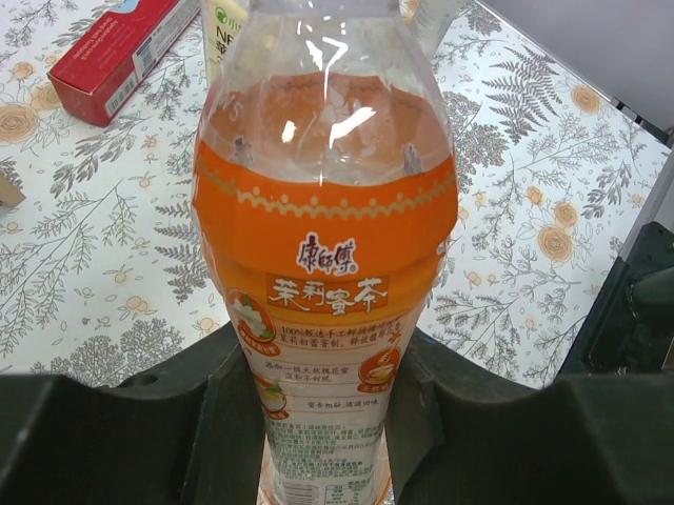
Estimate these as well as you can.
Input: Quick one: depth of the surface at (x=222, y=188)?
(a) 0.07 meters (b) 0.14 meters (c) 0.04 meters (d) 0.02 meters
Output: a
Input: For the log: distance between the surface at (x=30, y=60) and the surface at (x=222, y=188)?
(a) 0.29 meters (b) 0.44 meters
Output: b
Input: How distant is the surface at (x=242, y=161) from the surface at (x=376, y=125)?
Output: 0.02 meters
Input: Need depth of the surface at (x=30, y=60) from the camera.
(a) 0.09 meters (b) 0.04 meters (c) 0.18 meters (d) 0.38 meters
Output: d
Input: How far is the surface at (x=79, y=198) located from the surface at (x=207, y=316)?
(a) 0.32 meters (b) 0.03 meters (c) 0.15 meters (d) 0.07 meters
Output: c
